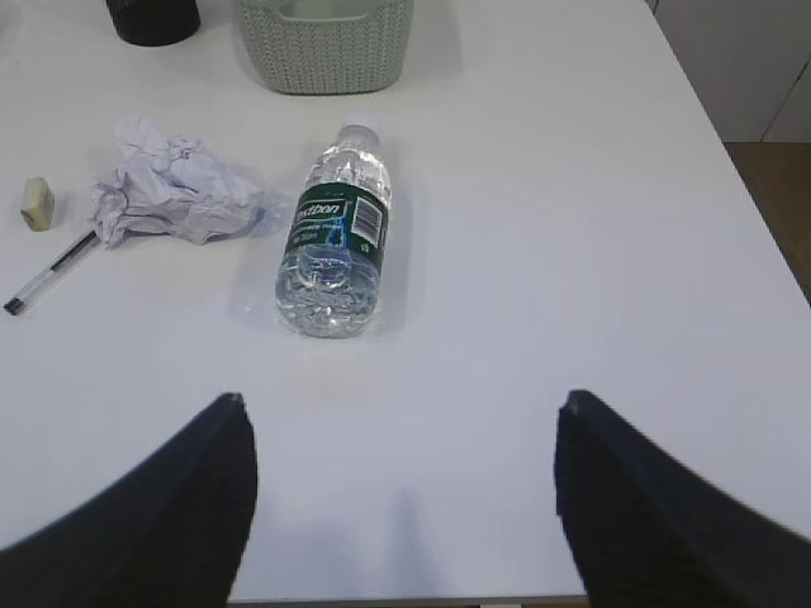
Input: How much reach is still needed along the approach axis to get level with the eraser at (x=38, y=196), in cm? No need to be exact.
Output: 33cm
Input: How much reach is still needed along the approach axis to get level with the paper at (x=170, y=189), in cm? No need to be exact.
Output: 29cm
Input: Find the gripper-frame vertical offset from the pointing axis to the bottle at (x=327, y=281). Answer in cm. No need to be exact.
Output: Down: 8cm
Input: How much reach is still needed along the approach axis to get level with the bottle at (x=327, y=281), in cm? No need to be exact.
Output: 23cm
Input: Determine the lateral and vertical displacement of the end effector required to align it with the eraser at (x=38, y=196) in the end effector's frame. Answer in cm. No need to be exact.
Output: Left: 25cm, then down: 5cm
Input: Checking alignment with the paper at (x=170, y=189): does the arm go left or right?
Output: Left
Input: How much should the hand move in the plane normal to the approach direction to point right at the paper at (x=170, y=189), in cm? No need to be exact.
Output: Left: 14cm, then down: 4cm
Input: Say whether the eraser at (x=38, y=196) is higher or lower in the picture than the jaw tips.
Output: Higher
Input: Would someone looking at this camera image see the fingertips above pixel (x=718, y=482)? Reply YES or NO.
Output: YES
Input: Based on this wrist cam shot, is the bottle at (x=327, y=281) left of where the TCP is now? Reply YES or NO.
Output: YES
